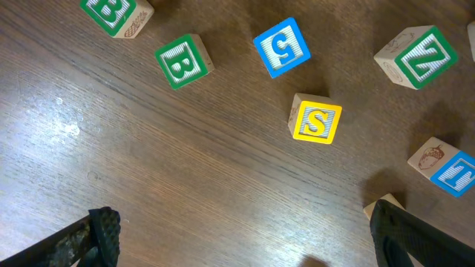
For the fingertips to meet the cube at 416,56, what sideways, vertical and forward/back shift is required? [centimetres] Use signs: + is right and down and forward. [11.8, -4.9, 9.2]
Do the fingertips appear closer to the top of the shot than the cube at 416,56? no
